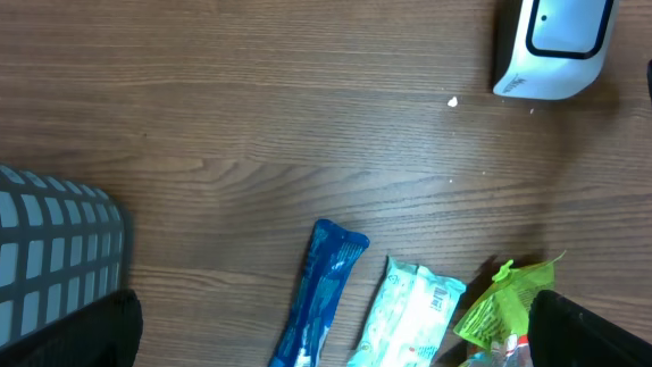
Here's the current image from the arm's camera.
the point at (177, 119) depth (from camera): 423 millimeters
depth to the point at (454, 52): 417 millimeters
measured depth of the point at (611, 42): 412 millimeters
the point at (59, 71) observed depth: 430 millimeters
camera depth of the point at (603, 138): 406 millimeters
